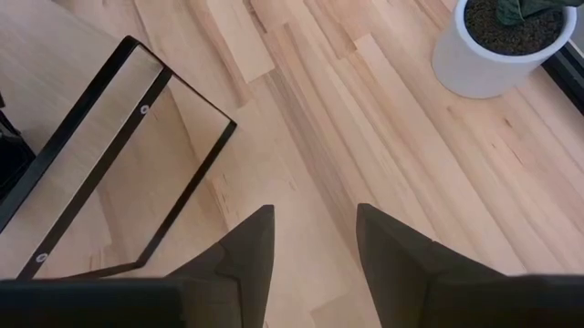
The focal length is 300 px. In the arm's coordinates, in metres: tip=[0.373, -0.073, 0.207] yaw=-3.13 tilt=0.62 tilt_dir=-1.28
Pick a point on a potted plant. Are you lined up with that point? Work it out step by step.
Potted plant: pixel (504, 35)
Going straight down, the gripper lands at: (338, 230)
Error right in the picture ≈ 0.154 m
Error up in the picture ≈ 0.168 m
Picture right, in the arm's axes = (cos(yaw), sin(yaw)) = (cos(-3.13), sin(-3.13)) = (-1.000, -0.012)
Picture up, in the arm's axes = (-sin(yaw), cos(yaw)) = (0.012, -1.000)
Move = error right × picture right + error up × picture up = 0.154 × (-1.000, -0.012) + 0.168 × (0.012, -1.000) = (-0.152, -0.170) m
New position = tip + move = (0.373, -0.073) + (-0.152, -0.170) = (0.221, -0.243) m
Length of the move = √((-0.152)² + (-0.170)²) = 0.228 m
Lined up (within 0.02 m)? 0.228 ≥ 0.02, so no
